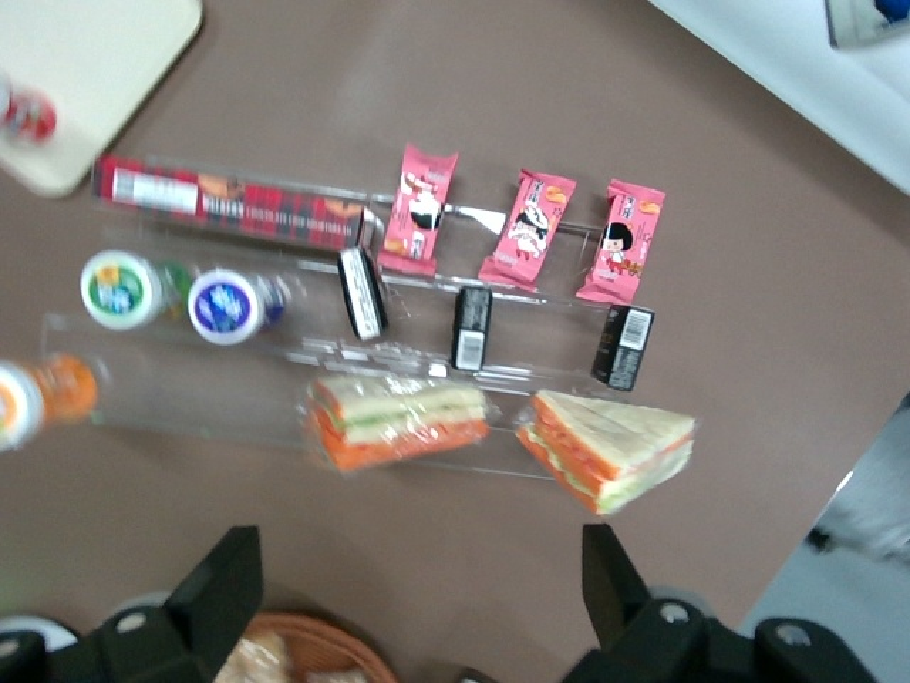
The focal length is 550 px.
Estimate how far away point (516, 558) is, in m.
0.64
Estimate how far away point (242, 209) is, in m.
0.48
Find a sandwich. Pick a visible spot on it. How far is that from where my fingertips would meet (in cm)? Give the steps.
Where the fingertips would meet: at (427, 531), depth ≈ 15.5 cm
Sandwich: at (607, 451), depth ≈ 37.4 cm
Forward = object depth - fingertip depth = 37.4 - 15.5 = 21.9 cm
Right of the fingertips ≈ 11.0 cm
Down from the fingertips ≈ 2.1 cm
Distance = sqrt(forward^2 + right^2 + down^2) = sqrt(21.9^2 + 11.0^2 + 2.1^2) = 24.6 cm
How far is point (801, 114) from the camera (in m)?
0.61
